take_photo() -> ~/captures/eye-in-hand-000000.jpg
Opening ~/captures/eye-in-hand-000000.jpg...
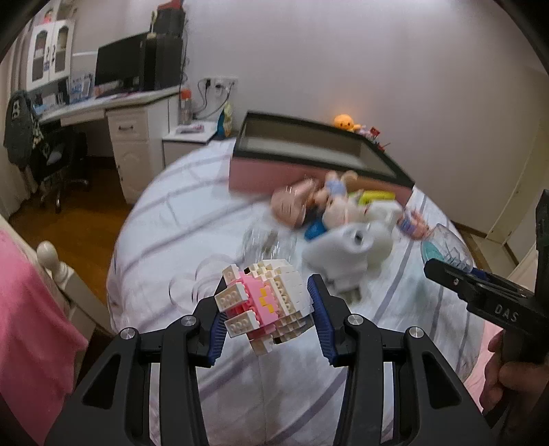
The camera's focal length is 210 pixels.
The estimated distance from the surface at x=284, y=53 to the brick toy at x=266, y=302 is 58.4 inches.
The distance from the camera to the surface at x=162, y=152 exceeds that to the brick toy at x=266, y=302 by 41.2 inches.
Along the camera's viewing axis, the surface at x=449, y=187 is 59.0 inches out.
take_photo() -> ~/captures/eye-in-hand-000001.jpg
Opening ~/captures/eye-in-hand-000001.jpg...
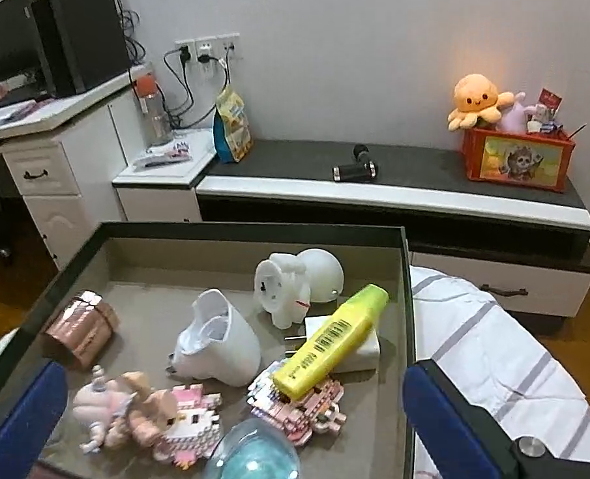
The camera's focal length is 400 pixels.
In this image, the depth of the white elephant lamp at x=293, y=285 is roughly 11.1 inches.
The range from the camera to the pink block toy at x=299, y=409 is 8.9 inches.
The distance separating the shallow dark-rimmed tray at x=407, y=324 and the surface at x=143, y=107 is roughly 51.1 inches.
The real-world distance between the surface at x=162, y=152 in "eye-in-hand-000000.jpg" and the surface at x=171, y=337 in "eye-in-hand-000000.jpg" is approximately 52.5 inches.
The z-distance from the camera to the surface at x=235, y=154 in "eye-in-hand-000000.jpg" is 9.5 inches.
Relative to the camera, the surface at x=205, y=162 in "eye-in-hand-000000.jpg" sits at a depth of 12.5 inches.
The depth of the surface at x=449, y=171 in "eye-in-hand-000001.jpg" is 44.1 inches.
